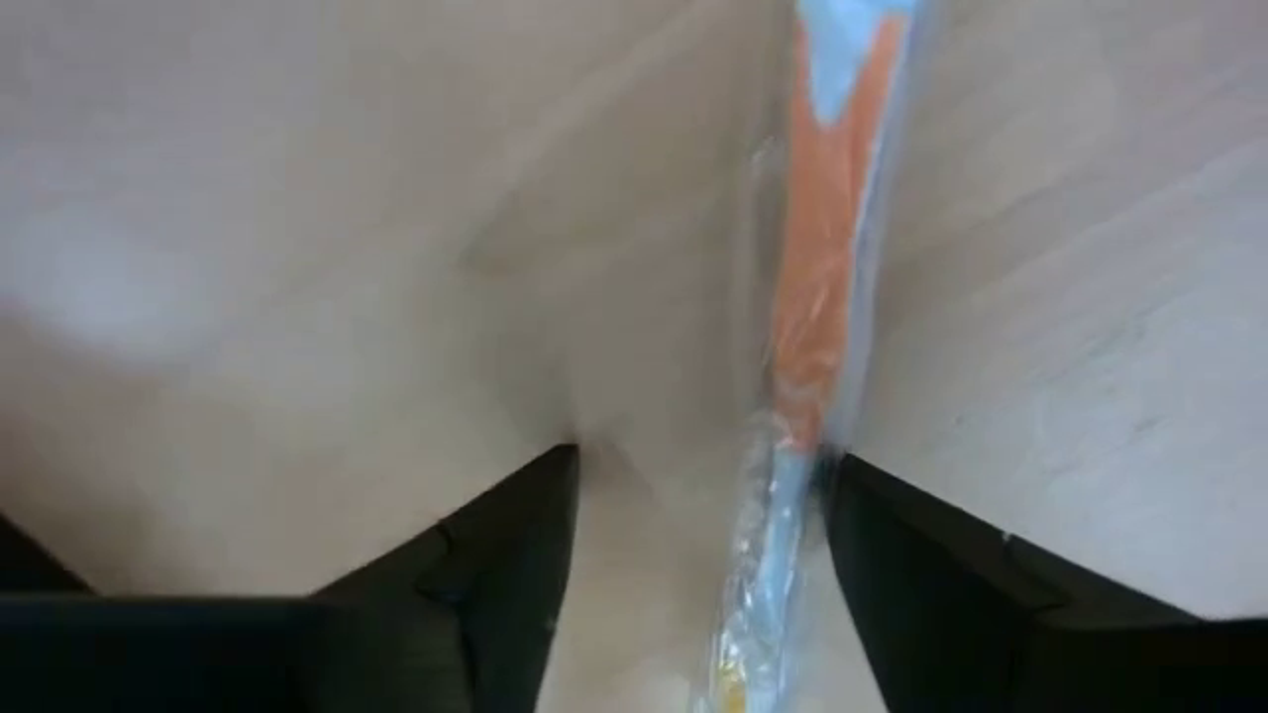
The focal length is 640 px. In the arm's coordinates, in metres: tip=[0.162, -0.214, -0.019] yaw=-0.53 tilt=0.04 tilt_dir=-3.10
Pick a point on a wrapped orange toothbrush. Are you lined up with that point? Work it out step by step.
Wrapped orange toothbrush: pixel (819, 298)
Where the gripper would land: (699, 474)
Gap right in the picture ≈ 0.015 m
Gap up in the picture ≈ 0.034 m
Picture right, in the arm's axes = (cos(yaw), sin(yaw)) = (cos(-0.53), sin(-0.53)) = (0.863, -0.506)
Picture up, in the arm's axes = (-sin(yaw), cos(yaw)) = (0.506, 0.863)
Move = gap right × picture right + gap up × picture up = 0.015 × (0.863, -0.506) + 0.034 × (0.506, 0.863) = (0.030, 0.022) m
Goal = tip + move = (0.162, -0.214) + (0.030, 0.022) = (0.192, -0.192) m
Distance to move = √(0.030² + 0.022²) = 0.037 m
Lined up (within 0.02 m)? 0.037 ≥ 0.02, so no
